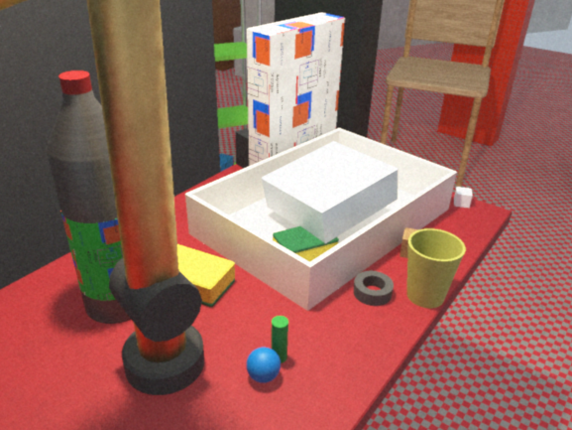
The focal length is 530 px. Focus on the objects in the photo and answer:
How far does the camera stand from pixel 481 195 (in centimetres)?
243.2

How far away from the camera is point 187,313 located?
1.831 ft

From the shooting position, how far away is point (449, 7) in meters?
2.495

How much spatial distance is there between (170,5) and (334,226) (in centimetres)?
61.7

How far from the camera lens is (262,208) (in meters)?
0.934

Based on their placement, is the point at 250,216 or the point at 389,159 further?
the point at 389,159

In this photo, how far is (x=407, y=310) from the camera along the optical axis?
72.1 centimetres

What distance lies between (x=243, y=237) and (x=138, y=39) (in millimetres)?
389

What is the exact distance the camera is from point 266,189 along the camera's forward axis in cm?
86.5

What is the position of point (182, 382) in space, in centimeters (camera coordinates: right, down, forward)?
(-11.5, 18.8, 58.9)

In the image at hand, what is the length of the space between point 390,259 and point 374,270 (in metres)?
0.040

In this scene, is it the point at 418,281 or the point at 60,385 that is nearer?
the point at 60,385

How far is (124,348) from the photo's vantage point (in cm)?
60.5

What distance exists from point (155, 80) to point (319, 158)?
0.481 meters

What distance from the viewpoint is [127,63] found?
0.417 m

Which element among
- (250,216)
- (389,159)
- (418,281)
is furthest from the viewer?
(389,159)

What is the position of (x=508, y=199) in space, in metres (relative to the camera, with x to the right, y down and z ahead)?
(1.010, -0.071, 2.407)

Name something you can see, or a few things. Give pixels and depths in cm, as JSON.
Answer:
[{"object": "bottle", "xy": [86, 195], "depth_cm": 58.5}, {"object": "ball", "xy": [263, 364], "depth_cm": 58.8}, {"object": "block", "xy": [462, 197], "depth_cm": 94.9}, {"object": "box", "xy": [330, 190], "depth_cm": 80.2}]
